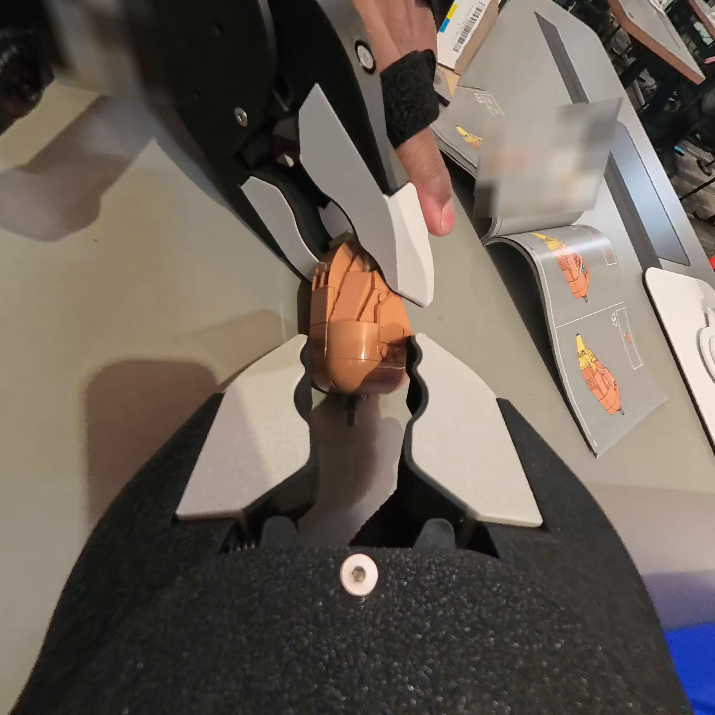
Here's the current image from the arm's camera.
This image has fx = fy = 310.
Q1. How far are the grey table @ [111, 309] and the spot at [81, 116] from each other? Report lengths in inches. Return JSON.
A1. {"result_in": 4.3}

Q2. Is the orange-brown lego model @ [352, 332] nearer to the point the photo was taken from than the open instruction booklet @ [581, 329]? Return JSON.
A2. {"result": true}

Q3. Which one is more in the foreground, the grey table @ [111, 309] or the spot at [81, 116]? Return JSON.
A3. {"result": "grey table @ [111, 309]"}

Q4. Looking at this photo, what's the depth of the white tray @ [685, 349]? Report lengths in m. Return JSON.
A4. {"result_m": 0.315}

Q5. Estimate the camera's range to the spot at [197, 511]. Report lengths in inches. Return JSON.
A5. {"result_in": 2.5}

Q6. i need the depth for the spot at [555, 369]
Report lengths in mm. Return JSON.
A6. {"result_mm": 235}

